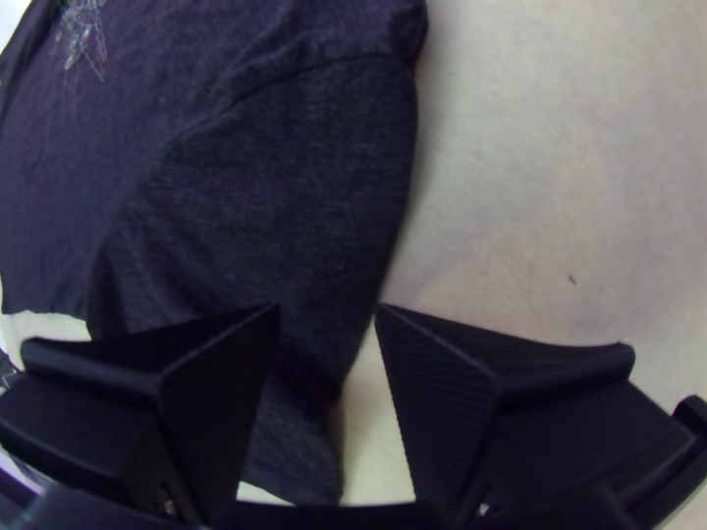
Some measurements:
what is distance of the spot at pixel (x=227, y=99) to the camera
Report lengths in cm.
That's 11.7 centimeters.
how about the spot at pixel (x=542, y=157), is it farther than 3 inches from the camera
yes
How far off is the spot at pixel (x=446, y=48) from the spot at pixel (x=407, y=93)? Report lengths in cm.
Around 2.3 centimeters, point to point.
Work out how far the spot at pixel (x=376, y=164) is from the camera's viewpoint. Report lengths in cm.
Maybe 10.6 centimeters.
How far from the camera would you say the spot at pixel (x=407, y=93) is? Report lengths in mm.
Looks like 96 millimeters.
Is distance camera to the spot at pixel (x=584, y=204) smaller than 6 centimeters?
no
